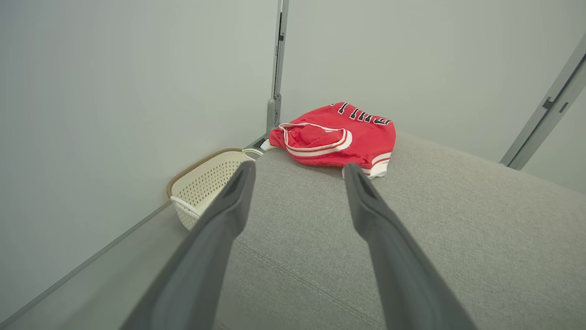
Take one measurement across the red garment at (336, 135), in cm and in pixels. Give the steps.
Real size ~ 22.5 cm
Endpoints: (280, 124), (393, 147)
Size in the image = sqrt((393 - 280)**2 + (147 - 124)**2) = 115 px
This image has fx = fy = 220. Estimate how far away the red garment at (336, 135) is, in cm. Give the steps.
Depth = focal length * real size / size in the image = 220 * 22.5 / 115 = 43.0 cm
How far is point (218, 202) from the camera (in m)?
0.081
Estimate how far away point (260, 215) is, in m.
0.322
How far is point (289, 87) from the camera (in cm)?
108.3
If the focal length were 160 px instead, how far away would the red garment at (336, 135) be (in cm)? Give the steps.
Depth = focal length * real size / size in the image = 160 * 22.5 / 115 = 31.3 cm
